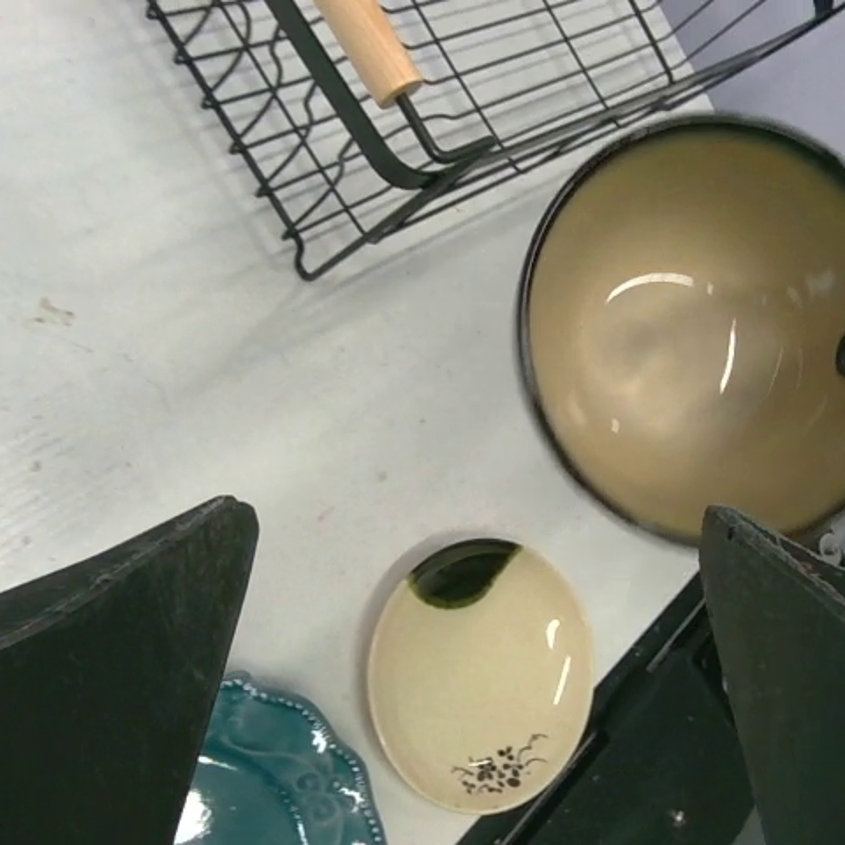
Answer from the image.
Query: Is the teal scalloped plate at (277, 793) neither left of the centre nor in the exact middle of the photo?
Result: No.
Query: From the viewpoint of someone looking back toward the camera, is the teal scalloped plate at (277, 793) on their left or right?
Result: Right.
